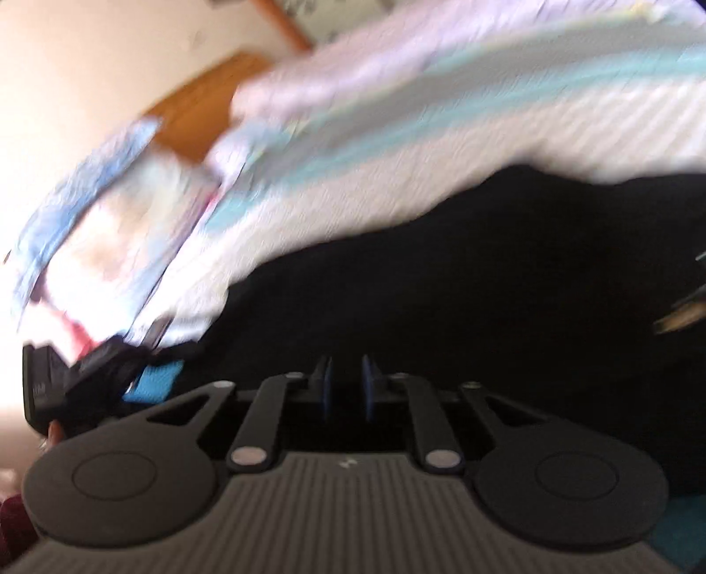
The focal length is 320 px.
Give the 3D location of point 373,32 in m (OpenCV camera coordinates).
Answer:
(0.108, -0.926, 0.952)

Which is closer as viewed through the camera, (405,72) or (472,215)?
(472,215)

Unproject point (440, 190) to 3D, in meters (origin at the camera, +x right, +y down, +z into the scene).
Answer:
(0.081, -0.079, 0.263)

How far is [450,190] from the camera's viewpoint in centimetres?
25.4

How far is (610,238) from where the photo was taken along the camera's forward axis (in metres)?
0.137

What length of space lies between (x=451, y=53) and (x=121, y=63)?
1.441 meters

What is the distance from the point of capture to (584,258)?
0.143 m

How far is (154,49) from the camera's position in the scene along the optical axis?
1107mm

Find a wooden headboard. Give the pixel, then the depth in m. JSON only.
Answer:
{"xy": [199, 111], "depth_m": 1.207}

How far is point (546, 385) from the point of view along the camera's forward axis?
121 millimetres

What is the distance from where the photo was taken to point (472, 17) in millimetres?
654

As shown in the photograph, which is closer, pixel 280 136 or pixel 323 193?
pixel 323 193

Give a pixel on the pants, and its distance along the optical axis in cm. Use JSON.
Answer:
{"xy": [486, 274], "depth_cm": 17.7}

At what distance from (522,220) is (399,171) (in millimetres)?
169

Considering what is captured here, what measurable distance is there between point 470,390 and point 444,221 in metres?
0.167

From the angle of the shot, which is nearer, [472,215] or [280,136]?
[472,215]

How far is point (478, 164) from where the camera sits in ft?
0.837

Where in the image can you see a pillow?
(110, 212)

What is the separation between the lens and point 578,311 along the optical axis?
13.2 cm

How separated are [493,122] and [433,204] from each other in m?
0.138
